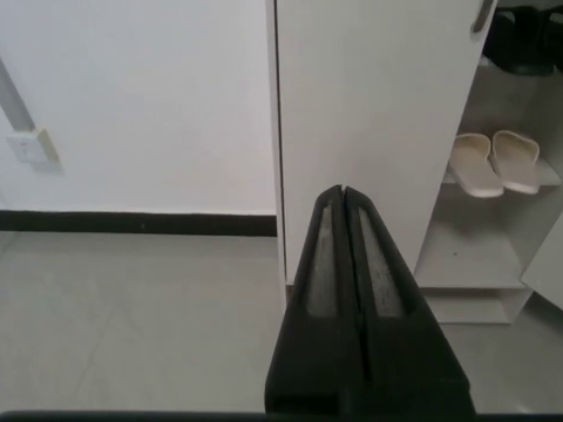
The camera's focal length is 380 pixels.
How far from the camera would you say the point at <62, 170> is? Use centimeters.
Around 80.8 cm.
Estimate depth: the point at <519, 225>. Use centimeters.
Around 66.3 cm.
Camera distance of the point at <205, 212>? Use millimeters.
Around 853 mm.
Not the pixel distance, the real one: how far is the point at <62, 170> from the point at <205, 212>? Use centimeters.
Around 28.9 cm.
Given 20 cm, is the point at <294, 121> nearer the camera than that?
No.
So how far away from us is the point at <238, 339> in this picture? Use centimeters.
Around 70.0 cm.
